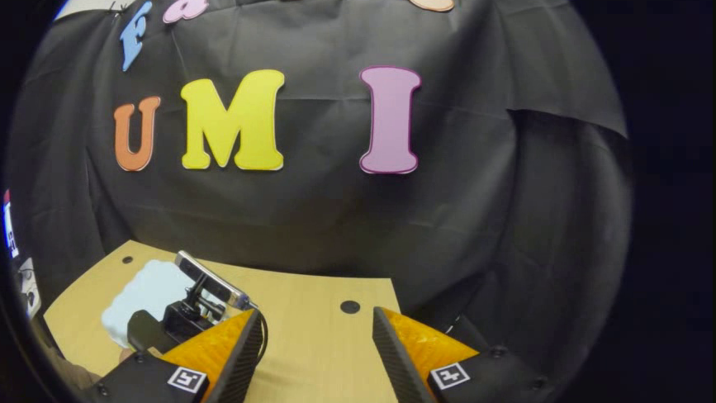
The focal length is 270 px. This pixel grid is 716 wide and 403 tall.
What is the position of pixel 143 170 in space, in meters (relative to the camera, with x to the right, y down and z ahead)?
(-0.768, -0.146, 0.756)

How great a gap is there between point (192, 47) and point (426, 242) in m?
1.072

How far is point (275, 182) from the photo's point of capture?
0.757 metres

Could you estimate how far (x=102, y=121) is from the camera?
2.275ft

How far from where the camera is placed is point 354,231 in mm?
817

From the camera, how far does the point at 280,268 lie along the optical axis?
86.1 cm

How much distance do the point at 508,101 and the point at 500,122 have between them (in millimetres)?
95

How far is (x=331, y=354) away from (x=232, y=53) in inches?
38.59

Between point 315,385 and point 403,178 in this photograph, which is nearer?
point 315,385

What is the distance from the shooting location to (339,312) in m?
0.690

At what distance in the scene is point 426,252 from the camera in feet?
2.795

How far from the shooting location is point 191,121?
2.298 feet

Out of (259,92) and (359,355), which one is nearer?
(359,355)

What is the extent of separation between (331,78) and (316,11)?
279mm

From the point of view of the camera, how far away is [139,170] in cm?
75.7

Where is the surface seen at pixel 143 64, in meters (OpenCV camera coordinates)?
(-0.756, -0.615, 0.646)

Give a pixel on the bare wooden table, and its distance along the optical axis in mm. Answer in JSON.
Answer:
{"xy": [317, 390], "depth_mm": 421}
